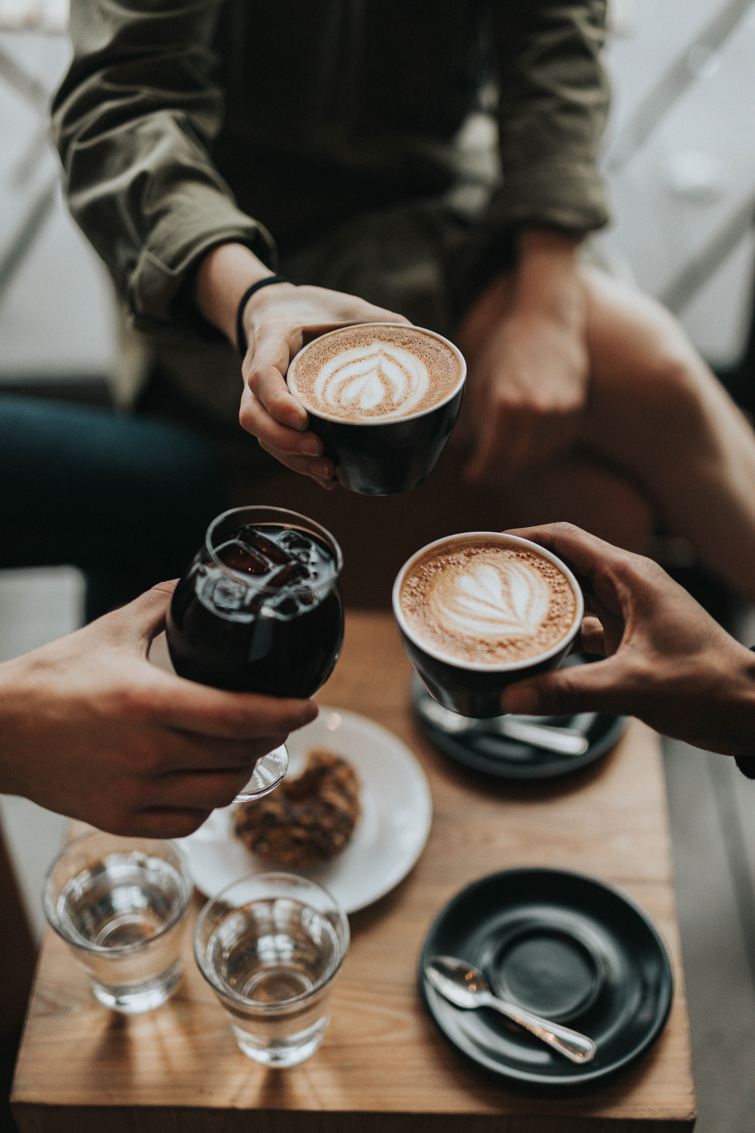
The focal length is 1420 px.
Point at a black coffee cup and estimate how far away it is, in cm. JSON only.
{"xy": [472, 674], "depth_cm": 64.8}
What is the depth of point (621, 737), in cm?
105.4
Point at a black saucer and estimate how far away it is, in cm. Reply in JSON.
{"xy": [553, 973], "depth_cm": 90.6}
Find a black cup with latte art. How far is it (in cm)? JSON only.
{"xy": [483, 615], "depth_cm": 67.8}
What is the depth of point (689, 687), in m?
0.667
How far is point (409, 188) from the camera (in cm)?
114.0
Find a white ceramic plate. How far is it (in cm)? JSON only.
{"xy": [374, 828], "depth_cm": 98.5}
